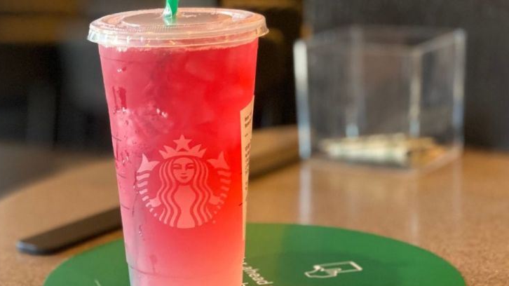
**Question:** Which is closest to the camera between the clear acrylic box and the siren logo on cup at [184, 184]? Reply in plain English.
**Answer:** Looking at the clear acrylic box and the siren logo on cup at [184, 184], the camera sits closer to the siren logo on cup.

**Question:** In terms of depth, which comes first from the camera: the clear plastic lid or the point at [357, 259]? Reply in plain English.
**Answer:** Measured from the camera, the closer of the clear plastic lid and the point at [357, 259] is the clear plastic lid.

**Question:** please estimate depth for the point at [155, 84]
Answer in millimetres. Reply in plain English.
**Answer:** The depth of the point at [155, 84] is 736 millimeters.

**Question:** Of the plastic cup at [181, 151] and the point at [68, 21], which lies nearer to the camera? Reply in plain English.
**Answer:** Comparing the plastic cup at [181, 151] with the point at [68, 21], the nearer to the camera is the plastic cup at [181, 151].

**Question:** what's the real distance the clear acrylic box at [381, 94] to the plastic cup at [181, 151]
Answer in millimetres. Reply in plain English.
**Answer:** The real-world distance between the clear acrylic box at [381, 94] and the plastic cup at [181, 151] is approximately 493 millimeters.

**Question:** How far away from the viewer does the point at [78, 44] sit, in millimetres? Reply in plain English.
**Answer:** The z-distance from the camera to the point at [78, 44] is 1342 millimeters.

